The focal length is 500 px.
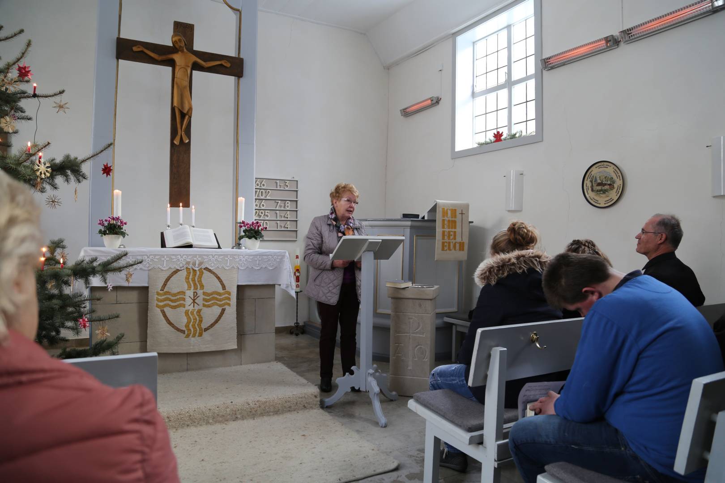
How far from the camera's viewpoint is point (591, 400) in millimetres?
1602

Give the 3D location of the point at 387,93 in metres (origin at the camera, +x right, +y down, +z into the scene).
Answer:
(0.39, -2.29, 7.82)

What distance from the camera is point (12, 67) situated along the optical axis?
2473 millimetres

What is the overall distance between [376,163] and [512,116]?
239 cm

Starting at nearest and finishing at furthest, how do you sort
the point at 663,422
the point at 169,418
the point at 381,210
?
1. the point at 663,422
2. the point at 169,418
3. the point at 381,210

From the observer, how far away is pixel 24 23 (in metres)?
5.47

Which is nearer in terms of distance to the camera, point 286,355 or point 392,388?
point 392,388

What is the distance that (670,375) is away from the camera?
146 centimetres

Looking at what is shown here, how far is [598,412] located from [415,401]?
92 centimetres

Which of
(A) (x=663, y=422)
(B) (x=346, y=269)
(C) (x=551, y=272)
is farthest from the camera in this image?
(B) (x=346, y=269)

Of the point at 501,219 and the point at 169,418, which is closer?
the point at 169,418

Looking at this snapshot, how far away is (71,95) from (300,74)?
114 inches

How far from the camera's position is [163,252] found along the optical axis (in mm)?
3943

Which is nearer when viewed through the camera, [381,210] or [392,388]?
[392,388]

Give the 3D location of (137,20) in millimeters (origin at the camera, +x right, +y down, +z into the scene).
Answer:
(-2697, -2649, 6031)

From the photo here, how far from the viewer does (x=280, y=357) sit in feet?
17.7

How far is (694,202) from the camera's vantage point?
389cm

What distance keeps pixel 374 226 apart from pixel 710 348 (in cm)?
434

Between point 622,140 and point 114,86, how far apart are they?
4.40 m

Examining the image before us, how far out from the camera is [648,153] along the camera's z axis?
4238 mm

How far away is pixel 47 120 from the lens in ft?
18.2

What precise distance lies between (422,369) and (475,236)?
2379mm

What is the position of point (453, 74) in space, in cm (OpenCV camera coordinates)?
(115, -212, 638)
